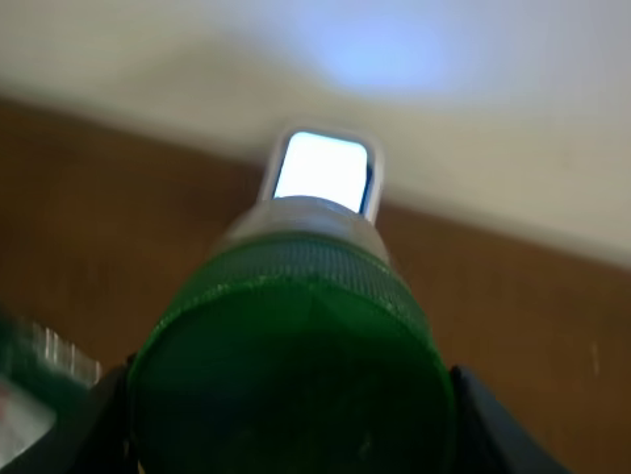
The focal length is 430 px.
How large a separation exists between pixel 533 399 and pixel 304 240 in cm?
33.0

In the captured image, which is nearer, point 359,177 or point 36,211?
point 359,177

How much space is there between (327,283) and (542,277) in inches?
14.96

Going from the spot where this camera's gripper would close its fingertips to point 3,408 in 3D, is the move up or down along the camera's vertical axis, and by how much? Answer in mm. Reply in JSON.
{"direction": "down", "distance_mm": 97}

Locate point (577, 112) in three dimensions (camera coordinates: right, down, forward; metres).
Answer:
(0.172, -0.082, 0.293)

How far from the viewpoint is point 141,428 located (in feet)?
0.209

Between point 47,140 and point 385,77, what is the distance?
376 mm

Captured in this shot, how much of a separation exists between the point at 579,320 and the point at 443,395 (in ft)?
1.188

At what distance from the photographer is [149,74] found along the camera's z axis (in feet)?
1.280

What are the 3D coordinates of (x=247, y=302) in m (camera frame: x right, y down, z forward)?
(-0.011, 0.011, 0.069)

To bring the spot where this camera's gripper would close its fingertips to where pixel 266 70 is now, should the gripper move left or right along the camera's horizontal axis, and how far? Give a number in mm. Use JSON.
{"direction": "left", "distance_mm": 33}

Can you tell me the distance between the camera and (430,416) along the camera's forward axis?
0.241ft

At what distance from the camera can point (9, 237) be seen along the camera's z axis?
0.388 meters

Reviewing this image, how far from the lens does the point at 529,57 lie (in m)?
0.273

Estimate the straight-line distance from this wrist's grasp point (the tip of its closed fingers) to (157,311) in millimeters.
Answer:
295

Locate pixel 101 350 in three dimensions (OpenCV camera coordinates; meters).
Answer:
(-0.177, 0.094, 0.339)

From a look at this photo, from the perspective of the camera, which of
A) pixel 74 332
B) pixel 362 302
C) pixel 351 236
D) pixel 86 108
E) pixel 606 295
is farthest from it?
pixel 86 108

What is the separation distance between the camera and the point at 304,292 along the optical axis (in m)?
0.069

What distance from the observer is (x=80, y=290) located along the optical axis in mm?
364

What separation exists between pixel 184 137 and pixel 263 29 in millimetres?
180

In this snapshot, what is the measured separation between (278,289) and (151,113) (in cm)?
43.1

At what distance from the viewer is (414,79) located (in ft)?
1.019

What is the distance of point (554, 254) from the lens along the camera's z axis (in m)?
0.404

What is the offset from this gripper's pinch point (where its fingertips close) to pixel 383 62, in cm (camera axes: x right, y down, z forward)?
(5.5, -15.9, 21.2)

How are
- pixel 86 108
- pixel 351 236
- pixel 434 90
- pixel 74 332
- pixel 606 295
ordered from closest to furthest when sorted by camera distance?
pixel 351 236, pixel 434 90, pixel 74 332, pixel 606 295, pixel 86 108

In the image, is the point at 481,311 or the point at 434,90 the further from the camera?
the point at 481,311

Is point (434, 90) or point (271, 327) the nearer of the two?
point (271, 327)
